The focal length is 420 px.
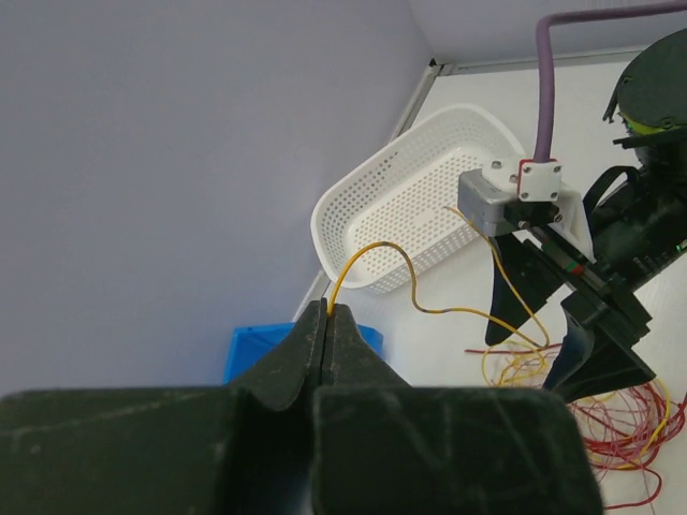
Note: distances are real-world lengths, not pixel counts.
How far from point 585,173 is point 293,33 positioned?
51.0cm

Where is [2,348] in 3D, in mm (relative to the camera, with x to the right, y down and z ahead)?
(-398, 98, 481)

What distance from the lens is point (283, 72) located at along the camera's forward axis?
0.68 meters

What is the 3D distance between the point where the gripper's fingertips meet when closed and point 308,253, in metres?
0.66

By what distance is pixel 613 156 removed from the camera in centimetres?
61.7

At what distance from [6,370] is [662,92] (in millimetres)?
657

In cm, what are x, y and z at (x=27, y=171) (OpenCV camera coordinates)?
(-35.7, -10.4, 46.5)

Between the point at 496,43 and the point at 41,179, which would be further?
the point at 496,43

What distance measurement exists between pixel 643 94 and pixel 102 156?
21.64 inches

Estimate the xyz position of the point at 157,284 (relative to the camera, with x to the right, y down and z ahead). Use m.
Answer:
(-0.272, 0.031, 0.602)

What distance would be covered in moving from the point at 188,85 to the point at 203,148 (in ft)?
0.28

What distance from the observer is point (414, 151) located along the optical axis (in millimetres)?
771

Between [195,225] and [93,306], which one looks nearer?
[93,306]

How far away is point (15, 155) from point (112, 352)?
0.27m

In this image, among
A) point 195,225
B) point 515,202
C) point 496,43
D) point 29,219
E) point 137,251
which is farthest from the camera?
point 496,43

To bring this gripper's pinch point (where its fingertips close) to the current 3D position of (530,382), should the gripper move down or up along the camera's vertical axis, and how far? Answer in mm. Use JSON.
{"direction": "down", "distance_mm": 137}

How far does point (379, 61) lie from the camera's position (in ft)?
2.75

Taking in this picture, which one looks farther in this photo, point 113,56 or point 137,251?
point 137,251

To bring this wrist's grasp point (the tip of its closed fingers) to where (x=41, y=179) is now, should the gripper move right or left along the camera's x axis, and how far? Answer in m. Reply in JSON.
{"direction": "left", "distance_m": 0.344}

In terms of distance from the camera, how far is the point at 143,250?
0.58 metres

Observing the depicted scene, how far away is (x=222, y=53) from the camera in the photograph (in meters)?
0.60

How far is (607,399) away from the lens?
0.48 metres

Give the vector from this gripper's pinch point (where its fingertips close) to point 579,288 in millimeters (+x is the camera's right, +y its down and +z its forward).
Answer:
(137, -2, 87)

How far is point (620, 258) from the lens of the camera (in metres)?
0.26

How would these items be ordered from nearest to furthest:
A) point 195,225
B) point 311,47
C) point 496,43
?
1. point 195,225
2. point 311,47
3. point 496,43

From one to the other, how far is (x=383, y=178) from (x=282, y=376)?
0.74m

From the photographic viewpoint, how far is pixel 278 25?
2.161ft
